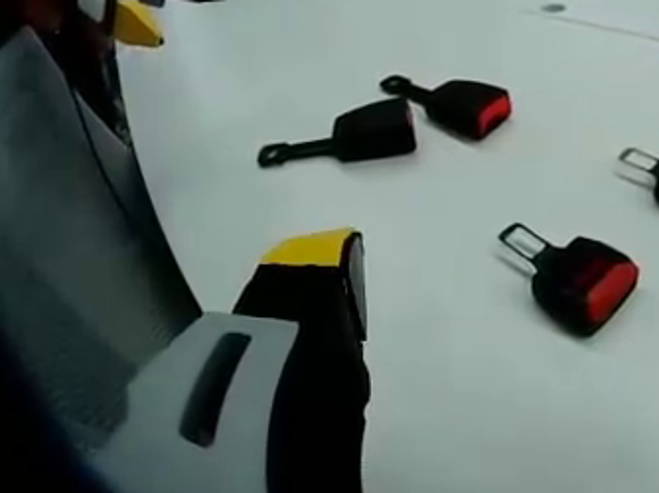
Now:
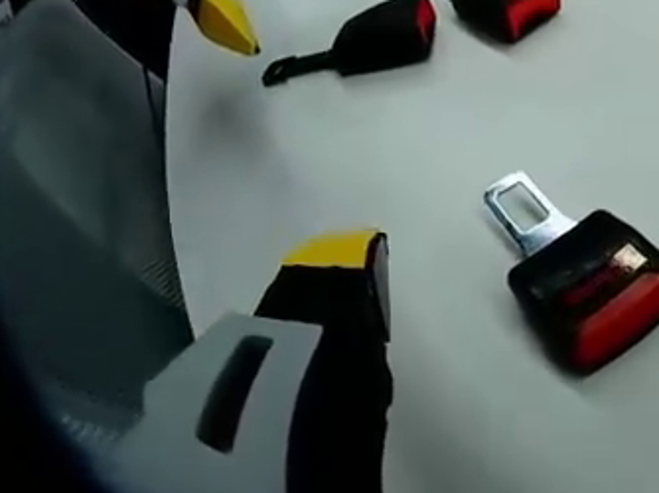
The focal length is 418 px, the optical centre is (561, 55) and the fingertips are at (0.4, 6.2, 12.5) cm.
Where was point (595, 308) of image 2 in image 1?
[591, 287]
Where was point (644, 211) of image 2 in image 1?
[600, 241]
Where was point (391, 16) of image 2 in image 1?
[381, 116]
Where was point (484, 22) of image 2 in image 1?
[453, 123]
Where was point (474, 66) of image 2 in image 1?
[452, 156]
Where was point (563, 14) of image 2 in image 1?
[513, 118]
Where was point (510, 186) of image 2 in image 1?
[514, 229]
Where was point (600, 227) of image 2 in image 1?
[583, 244]
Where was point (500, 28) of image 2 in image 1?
[469, 128]
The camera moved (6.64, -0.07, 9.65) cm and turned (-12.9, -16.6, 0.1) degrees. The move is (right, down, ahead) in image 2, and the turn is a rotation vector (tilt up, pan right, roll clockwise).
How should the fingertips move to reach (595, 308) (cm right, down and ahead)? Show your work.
Match in image 1: (591, 287)
Lens distortion: large, but it mostly cancels out here
With the camera's turn undone = (591, 287) rotated by (12.9, 16.6, -0.1) degrees = (711, 185)
Shift in y = 185 − 308 = -123 px
Pixels from centre = 185 − 55 = 130 px
Depth = (focal length × move down − pixels from centre × move ahead) / shift = (418 × (-0.07) − 130 × 9.65) / (-123) = (-29.26 − 1254.5) / (-123) = -1283.76 / (-123) = 10.4 cm
Right of the camera ≈ 1.0 cm
Down from the camera ≈ 7.3 cm
Offset = (right, down, depth) − fingertips = (1.0, 7.3, 10.4) − (0.4, 6.2, 12.5) = (0.6, 1.1, -2.1) cm
Would the fingertips close on that exact spot? maybe
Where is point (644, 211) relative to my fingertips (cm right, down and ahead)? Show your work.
Match in image 1: (600, 241)
Lens distortion: large, but it mostly cancels out here
With the camera's turn undone = (600, 241) rotated by (12.9, 16.6, -0.1) degrees = (722, 145)
Shift in x = 722 − 644 = 78 px
Pixels from centre = 722 − 561 = 161 px
Depth = (focal length × move right − pixels from centre × move ahead) / shift = (418 × 6.64 − 161 × 9.65) / 78 = (2775.52 − 1553.65) / 78 = 1221.87 / 78 = 15.7 cm
Right of the camera ≈ 3.3 cm
Down from the camera ≈ 6.3 cm
Offset = (right, down, depth) − fingertips = (3.3, 6.3, 15.7) − (0.4, 6.2, 12.5) = (2.9, 0.1, 3.2) cm
Would the fingertips close on that exact spot? no
